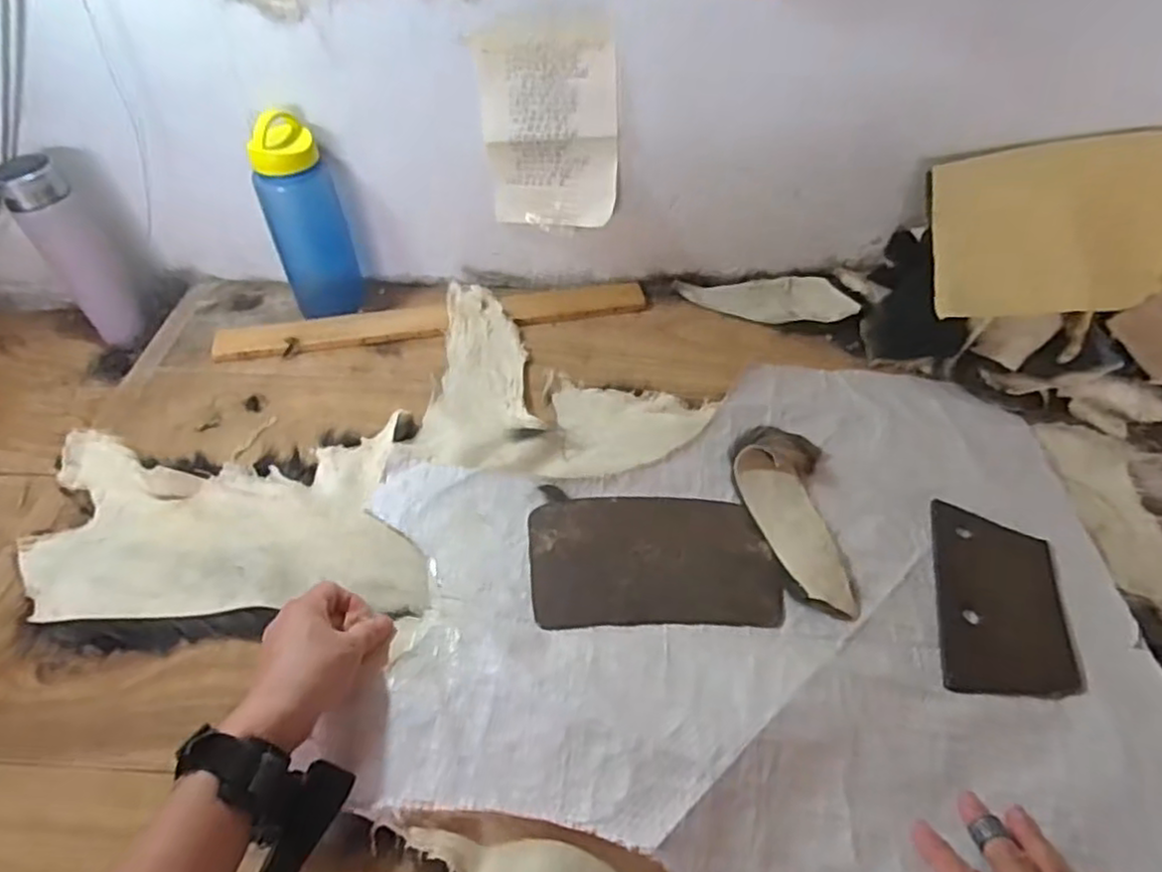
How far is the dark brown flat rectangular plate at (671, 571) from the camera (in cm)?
59.7
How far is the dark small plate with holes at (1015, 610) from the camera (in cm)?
56.3
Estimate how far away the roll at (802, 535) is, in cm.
59.9
